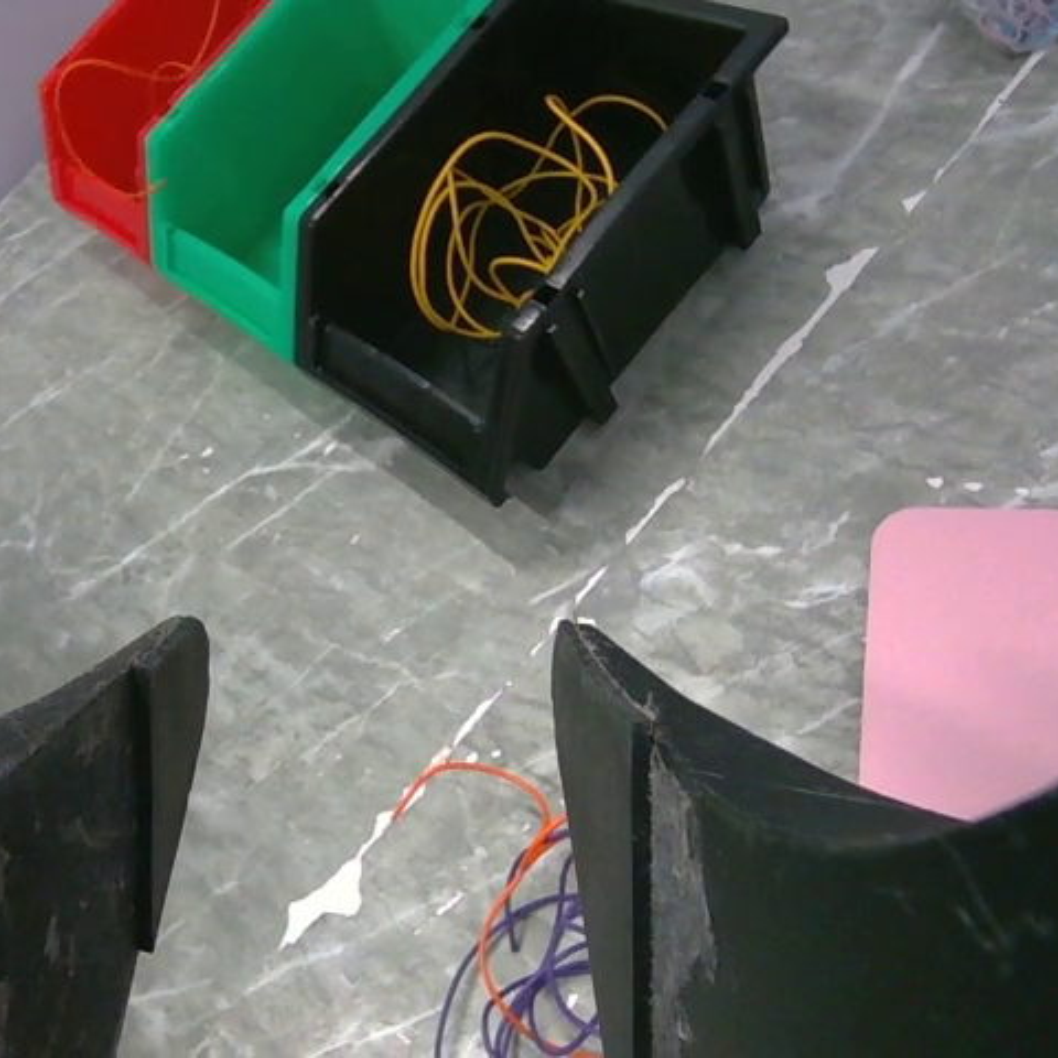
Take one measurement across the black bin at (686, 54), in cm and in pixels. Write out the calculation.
Actual size ≈ 12.9 cm
Edge pixels: (419, 91), (678, 303)
Apparent size = √((678 − 419)² + (303 − 91)²) = 335 px
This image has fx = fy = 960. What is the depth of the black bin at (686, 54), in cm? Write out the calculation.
Distance from the camera = focal length × actual size ÷ apparent size = 960 × 12.9 ÷ 335 = 37.0 cm
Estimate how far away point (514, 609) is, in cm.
34.8
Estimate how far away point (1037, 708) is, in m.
0.265
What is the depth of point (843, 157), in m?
0.374
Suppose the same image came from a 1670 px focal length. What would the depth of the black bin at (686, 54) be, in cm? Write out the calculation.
Distance from the camera = focal length × actual size ÷ apparent size = 1670 × 12.9 ÷ 335 = 64.3 cm
